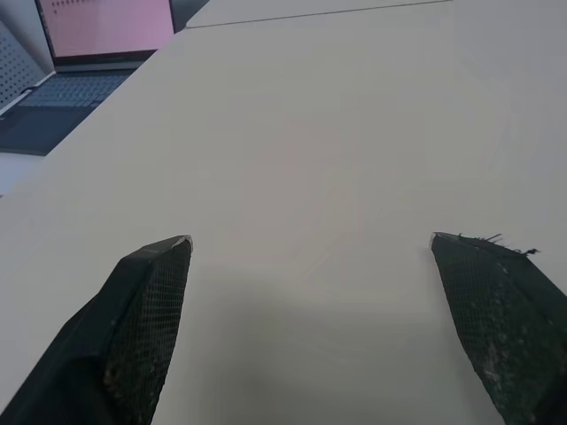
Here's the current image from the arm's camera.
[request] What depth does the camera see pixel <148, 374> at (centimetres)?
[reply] 7.0 centimetres
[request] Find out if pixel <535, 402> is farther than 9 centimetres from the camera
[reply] no
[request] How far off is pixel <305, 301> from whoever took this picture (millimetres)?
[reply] 110 millimetres
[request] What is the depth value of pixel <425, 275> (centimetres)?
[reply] 10.6 centimetres
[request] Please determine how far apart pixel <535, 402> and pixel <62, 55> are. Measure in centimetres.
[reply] 95.1 centimetres
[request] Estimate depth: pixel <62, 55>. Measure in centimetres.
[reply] 75.4 centimetres
